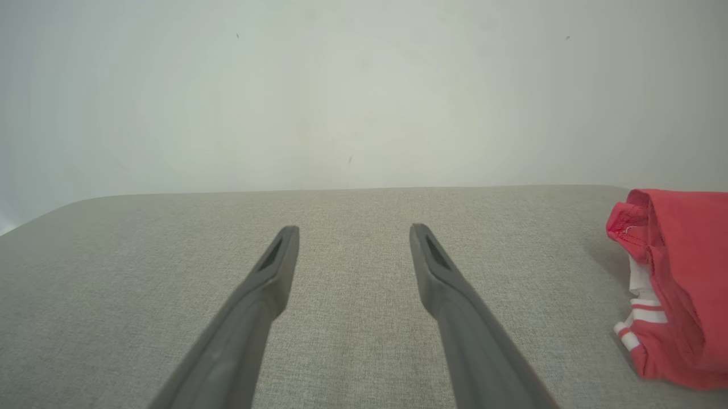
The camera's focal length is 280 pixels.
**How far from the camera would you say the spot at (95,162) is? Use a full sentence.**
From the viewpoint of this photo, the spot at (95,162) is 68.1 cm away.

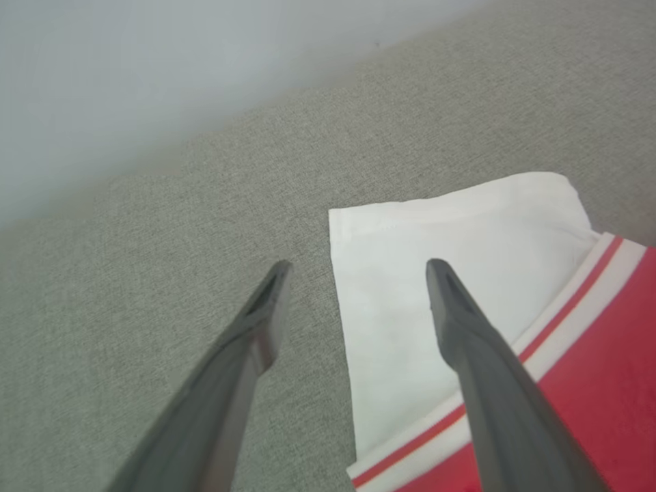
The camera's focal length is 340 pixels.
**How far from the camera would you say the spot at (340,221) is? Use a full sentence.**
From the viewpoint of this photo, the spot at (340,221) is 19.4 cm away.

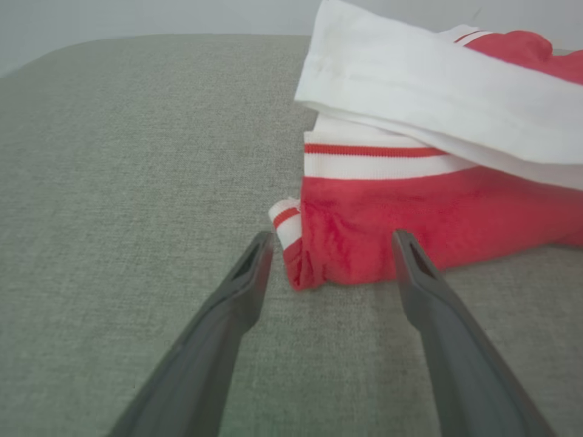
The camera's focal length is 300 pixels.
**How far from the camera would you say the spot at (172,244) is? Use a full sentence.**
From the viewpoint of this photo, the spot at (172,244) is 13.6 cm away.

